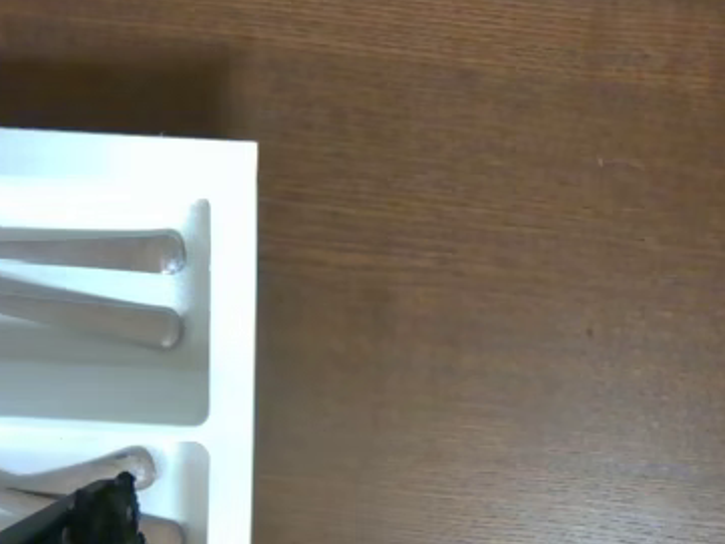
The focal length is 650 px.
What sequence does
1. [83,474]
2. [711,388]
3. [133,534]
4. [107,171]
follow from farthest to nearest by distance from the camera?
[83,474] → [711,388] → [107,171] → [133,534]

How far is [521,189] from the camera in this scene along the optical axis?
29.7 cm

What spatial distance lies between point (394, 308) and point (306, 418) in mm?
69

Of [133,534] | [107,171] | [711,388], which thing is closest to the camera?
[133,534]

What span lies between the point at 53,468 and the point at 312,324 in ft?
0.471

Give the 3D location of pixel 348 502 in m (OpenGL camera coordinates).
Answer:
(-0.006, -0.113, -0.320)

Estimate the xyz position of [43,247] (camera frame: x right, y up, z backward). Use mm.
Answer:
(-147, 11, -324)

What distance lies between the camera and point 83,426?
0.922 ft

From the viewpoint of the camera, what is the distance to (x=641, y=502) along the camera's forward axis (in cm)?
30.1

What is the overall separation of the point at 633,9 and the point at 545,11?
4.0cm

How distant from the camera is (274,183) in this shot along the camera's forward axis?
0.313m

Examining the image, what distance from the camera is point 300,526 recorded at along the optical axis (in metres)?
0.324

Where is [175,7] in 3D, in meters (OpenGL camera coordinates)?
(-0.084, 0.122, -0.313)

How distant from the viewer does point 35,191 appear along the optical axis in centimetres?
31.8

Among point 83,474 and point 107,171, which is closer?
point 107,171

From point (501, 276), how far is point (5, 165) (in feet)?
0.692

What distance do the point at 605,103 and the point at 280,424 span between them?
0.216 metres

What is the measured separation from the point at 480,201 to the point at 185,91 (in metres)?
0.146

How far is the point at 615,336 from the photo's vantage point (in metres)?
0.296

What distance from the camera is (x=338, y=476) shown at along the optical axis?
0.320 m

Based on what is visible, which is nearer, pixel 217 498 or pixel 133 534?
pixel 133 534

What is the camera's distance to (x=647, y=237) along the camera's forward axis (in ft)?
0.954
